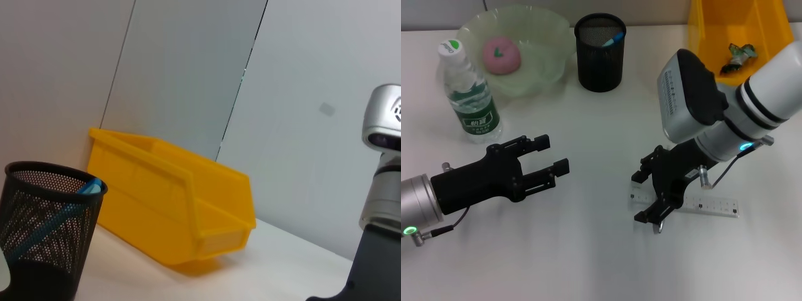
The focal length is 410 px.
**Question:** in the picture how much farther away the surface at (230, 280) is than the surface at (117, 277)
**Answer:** 7.8 centimeters

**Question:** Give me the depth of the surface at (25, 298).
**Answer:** 32.2 centimeters

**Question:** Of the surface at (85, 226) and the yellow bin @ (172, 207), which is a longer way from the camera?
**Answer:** the yellow bin @ (172, 207)

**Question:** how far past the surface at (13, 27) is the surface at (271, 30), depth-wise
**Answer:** 45.3 centimeters

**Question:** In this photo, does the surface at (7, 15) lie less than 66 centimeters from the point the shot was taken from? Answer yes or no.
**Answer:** yes

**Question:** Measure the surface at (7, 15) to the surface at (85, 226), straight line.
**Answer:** 23.0 centimeters

